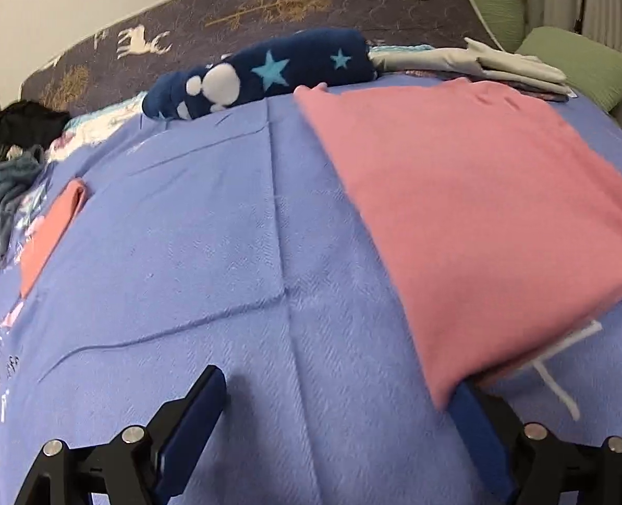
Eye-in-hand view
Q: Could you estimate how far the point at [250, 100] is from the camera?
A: 42.2 cm.
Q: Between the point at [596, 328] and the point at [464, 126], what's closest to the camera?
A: The point at [596, 328].
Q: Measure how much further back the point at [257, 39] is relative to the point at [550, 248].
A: 77.0 cm.
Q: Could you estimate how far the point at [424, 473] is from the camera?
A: 8.1 cm.
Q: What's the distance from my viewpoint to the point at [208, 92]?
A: 41.7 cm.
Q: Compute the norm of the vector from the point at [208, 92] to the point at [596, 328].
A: 50.2 cm.
